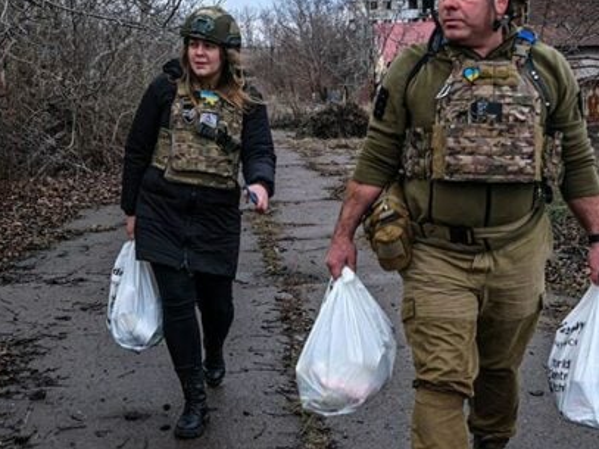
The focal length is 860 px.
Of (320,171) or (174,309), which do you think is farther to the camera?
(320,171)

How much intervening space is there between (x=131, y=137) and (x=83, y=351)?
191 centimetres

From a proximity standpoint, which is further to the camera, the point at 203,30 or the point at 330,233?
the point at 330,233

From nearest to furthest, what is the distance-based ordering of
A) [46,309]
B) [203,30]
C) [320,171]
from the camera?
[203,30], [46,309], [320,171]

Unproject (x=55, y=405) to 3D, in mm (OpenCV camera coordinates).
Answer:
(-1297, 958, 4487)

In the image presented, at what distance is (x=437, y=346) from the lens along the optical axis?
3.02 metres

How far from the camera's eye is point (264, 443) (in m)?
3.97

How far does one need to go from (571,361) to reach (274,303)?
3.69 metres

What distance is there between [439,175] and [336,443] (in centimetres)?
152

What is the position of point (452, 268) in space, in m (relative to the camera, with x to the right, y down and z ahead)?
(0.53, 0.16, 3.10)

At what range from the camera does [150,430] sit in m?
4.15

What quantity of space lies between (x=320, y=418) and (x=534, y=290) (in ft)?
4.96

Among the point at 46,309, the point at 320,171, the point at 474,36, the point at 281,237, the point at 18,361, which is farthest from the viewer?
the point at 320,171

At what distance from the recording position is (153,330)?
4.19m

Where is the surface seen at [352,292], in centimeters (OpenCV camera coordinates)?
(20, 26, 332)

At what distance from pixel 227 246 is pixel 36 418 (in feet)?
4.35

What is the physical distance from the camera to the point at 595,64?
8.20m

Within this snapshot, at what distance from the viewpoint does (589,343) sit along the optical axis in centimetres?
318

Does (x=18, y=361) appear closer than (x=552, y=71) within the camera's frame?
No

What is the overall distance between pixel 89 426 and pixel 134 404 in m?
0.36

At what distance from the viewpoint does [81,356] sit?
5.34m

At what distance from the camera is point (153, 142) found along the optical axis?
4175 millimetres

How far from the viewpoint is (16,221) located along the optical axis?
1090 cm
